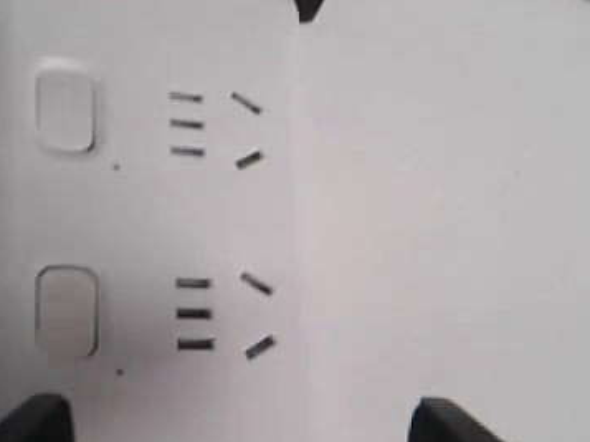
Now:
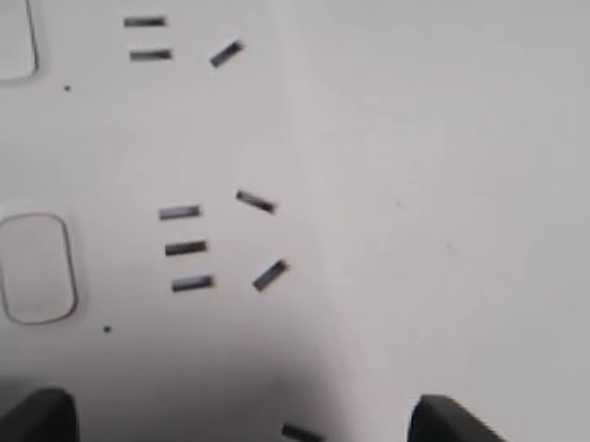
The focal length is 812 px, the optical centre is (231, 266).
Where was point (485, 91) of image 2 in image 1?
hidden
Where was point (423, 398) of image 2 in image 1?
on the gripper
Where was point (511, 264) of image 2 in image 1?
out of view
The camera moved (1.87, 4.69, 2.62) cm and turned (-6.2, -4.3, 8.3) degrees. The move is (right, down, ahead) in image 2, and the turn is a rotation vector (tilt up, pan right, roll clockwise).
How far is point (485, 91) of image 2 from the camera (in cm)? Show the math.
Match in image 1: hidden, so can't triangulate
Estimated depth ≈ 18.5 cm
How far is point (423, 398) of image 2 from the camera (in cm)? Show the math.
Match in image 1: it moves with the camera, so can't triangulate
Estimated depth ≈ 11.9 cm
